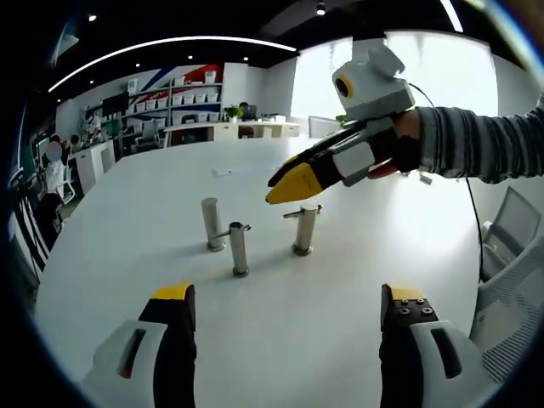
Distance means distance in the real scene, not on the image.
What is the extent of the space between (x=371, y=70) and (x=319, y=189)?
0.13 m

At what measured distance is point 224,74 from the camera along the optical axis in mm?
3844

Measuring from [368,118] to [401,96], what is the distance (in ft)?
0.14

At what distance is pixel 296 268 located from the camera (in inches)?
7.94

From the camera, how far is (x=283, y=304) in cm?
15.7

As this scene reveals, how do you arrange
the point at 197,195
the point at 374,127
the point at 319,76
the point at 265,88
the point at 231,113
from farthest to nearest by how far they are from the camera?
1. the point at 265,88
2. the point at 319,76
3. the point at 231,113
4. the point at 197,195
5. the point at 374,127

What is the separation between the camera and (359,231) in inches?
10.80

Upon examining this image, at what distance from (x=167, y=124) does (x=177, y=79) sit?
4.170 ft

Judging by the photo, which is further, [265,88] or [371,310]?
[265,88]

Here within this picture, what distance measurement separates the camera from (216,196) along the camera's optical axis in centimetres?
33.9

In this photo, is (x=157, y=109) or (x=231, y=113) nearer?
(x=231, y=113)

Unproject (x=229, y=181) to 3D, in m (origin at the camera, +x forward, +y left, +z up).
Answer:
(0.413, 0.126, 0.064)

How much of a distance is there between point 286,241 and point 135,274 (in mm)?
205

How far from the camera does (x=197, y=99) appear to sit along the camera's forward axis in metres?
3.69

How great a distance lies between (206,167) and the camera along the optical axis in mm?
504

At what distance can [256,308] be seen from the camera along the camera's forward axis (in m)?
0.15

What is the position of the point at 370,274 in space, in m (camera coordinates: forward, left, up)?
(0.194, -0.107, -0.082)

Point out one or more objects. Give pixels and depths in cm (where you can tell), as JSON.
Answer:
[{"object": "office chair", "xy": [510, 255]}, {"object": "cotter pin", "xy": [292, 214], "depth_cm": 19.5}]
